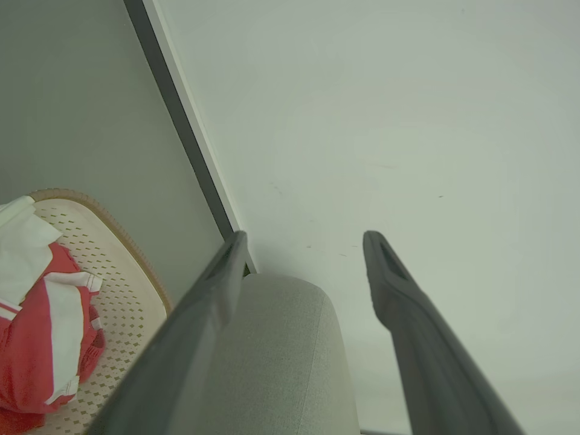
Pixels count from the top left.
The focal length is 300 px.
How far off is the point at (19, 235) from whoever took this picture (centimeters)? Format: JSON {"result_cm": 33.9}
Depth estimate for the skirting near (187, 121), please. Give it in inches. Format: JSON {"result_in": 26.5}
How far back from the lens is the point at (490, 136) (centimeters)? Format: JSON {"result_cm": 56.5}
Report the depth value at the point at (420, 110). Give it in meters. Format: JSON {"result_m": 0.569}
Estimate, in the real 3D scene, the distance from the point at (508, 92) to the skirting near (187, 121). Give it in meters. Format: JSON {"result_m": 0.652}
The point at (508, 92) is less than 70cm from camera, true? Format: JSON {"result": true}
